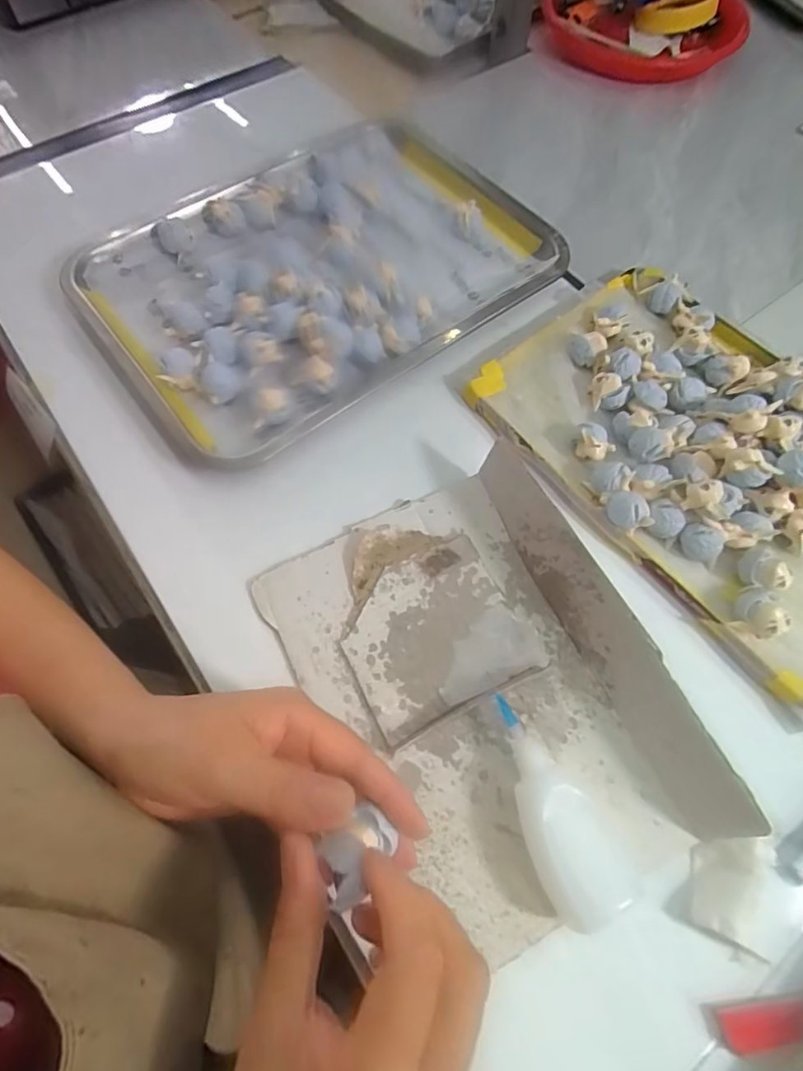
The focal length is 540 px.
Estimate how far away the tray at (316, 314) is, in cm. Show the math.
Edges: (125, 383), (476, 170)
True size ≈ 33.4 cm
Apparent size = √((476 − 125)² + (383 − 170)²) = 411 px
Distance = focal length × true size ÷ apparent size = 540 × 33.4 ÷ 411 = 43.9 cm
